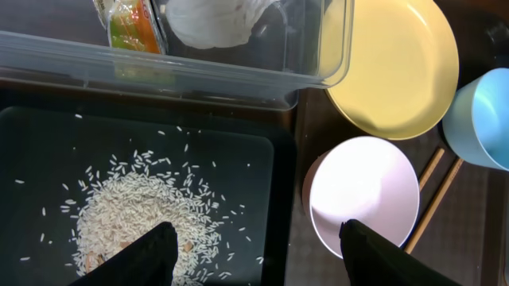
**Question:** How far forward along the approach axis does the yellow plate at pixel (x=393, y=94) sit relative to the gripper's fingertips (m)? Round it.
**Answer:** about 0.23 meters

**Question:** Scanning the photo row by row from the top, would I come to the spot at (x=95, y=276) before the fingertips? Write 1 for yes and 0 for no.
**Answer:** 0

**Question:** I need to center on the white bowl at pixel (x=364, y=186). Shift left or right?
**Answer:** right

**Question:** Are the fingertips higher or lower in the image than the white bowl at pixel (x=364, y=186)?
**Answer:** lower

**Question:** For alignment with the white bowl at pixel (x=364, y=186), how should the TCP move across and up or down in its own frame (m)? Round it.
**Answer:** right: 0.12 meters / down: 0.10 meters

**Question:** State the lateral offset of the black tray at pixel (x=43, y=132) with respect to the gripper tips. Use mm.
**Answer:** left: 185 millimeters

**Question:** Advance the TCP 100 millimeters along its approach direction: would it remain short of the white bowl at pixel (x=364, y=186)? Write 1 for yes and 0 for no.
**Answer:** 1

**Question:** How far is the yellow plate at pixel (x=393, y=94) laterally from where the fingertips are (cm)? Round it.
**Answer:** right: 16 centimeters

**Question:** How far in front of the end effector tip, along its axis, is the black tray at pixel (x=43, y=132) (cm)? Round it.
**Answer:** about 13 centimeters

